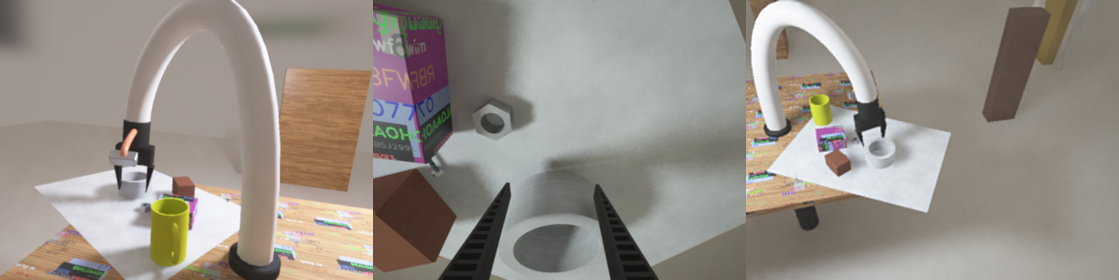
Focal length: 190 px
<question>Please tell me the depth of the nut seen at (489,127) as seen from the camera. Report lengths in metres. Reply in plain English.</question>
<answer>Approximately 0.146 meters.</answer>
<question>Tell me if the block seen at (408,221) is nearer to the camera than 0.25 meters. Answer yes or no.</question>
<answer>yes</answer>
<question>Tell me which of the bolt seen at (436,169) and the surface at (438,36) is more distant from the lens. Reply in plain English.</question>
<answer>That would be the bolt seen at (436,169).</answer>
<question>Taking the surface at (387,94) as the closer one, how much farther is the surface at (606,70)? Report lengths in metres. Reply in plain English.</question>
<answer>I'd say 0.040 meters.</answer>
<question>What depth does the camera see the surface at (478,54) at? Report lengths in metres. Reply in plain English.</question>
<answer>About 0.125 meters.</answer>
<question>From this vantage point, how far off is the surface at (559,91)? Report lengths in metres. Reply in plain English.</question>
<answer>Looks like 0.141 meters.</answer>
